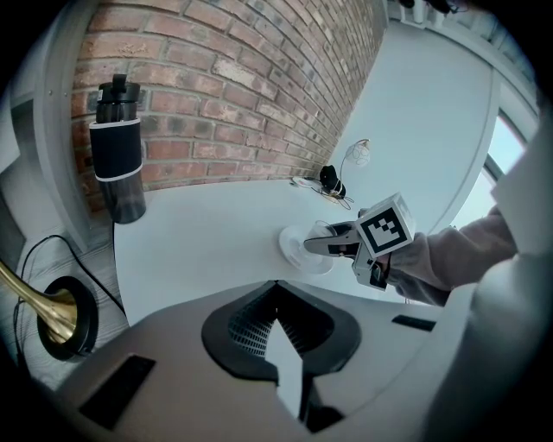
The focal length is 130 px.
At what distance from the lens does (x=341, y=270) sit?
1.020 ft

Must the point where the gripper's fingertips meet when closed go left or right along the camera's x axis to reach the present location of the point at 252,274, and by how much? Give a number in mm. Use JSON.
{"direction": "left", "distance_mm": 50}

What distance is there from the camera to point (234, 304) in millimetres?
65

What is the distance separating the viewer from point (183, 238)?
223 millimetres

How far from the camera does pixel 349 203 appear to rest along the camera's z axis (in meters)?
0.911

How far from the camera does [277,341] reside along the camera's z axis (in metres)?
0.144

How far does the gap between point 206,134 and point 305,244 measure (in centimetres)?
39.2

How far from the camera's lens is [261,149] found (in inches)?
19.20

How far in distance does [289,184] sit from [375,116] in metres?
0.942

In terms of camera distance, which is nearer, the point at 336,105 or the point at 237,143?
the point at 237,143

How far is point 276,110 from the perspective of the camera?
15.84 inches

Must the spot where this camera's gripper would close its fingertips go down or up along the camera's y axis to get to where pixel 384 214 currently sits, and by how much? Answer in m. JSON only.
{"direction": "up", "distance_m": 0.061}

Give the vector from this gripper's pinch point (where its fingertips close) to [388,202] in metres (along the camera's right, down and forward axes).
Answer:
(0.137, -0.076, 0.028)

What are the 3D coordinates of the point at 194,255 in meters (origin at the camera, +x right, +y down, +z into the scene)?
(-0.145, 0.064, 0.208)

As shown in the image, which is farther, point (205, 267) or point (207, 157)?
point (207, 157)

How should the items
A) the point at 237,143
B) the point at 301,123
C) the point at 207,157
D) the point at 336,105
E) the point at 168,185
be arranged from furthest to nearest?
1. the point at 336,105
2. the point at 301,123
3. the point at 237,143
4. the point at 207,157
5. the point at 168,185

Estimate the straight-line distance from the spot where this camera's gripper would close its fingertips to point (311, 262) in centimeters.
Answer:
19.6

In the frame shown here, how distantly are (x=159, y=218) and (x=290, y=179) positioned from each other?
2.361 ft

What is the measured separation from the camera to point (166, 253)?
7.30 inches

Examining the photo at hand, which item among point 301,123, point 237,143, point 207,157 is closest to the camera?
point 207,157

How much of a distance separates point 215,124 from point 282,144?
1.069 ft

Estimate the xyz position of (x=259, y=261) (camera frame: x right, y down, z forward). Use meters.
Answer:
(-0.033, 0.082, 0.254)

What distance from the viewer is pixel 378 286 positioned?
0.188m

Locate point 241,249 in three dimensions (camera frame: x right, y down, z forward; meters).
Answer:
(-0.071, 0.060, 0.262)

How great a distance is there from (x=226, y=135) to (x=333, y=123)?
30.96 inches

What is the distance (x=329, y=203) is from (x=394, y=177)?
0.639m

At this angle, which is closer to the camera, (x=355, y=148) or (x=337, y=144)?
(x=355, y=148)
